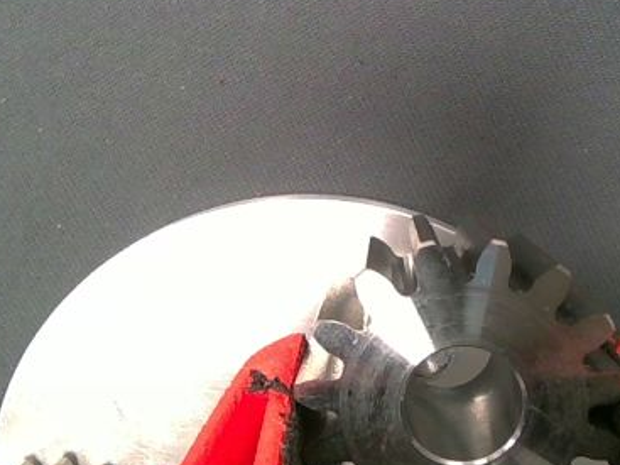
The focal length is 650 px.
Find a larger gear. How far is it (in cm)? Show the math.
Position in the image: (460, 403)
Opposite edges: (342, 364), (612, 433)
Size in the image = √((612 − 342)² + (433 − 364)²) = 279 px
Real size ≈ 3.5 cm
Depth = focal length × real size / size in the image = 650 × 3.5 / 279 = 8.2 cm
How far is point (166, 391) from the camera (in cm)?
13.2
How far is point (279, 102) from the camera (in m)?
0.13
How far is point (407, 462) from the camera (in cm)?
7.8
